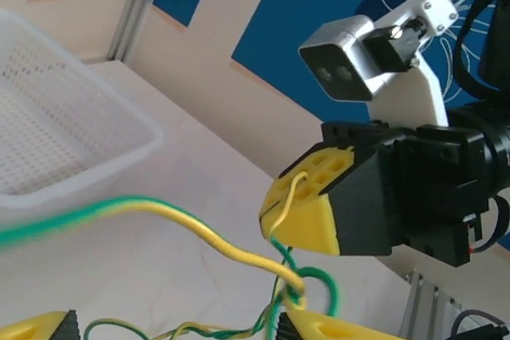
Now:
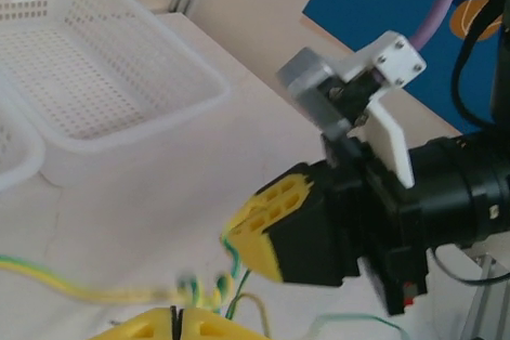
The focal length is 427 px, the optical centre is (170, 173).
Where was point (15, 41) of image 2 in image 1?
out of view
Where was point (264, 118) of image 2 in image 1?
[203, 157]
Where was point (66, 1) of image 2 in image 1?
[3, 56]
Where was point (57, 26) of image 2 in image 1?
out of view
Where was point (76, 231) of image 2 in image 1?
[17, 284]
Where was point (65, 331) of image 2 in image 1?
out of view
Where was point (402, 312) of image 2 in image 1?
moved
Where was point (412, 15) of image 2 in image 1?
hidden
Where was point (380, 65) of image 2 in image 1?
moved
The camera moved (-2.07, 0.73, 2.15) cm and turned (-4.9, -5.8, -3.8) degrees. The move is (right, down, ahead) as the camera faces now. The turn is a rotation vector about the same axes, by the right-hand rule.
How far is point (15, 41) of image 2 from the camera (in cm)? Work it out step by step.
In image 1: out of view, so can't triangulate
Depth by eye ≈ 58.4 cm
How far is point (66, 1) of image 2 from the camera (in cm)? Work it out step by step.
In image 1: (3, 56)
Lens distortion: small
Corrected for the turn = (3, 56) rotated by (4.9, 5.8, 3.8) degrees = (56, 11)
Disparity in x = 56 − 66 = -10 px
Pixels from centre = 56 − 170 = -114 px
Depth = (focal length × move right − pixels from centre × move ahead) ÷ disparity = (427 × (-2.07) − (-114) × 2.15) ÷ (-10) = (-883.89 − (-245.1)) ÷ (-10) = -638.79 ÷ (-10) = 63.9 cm
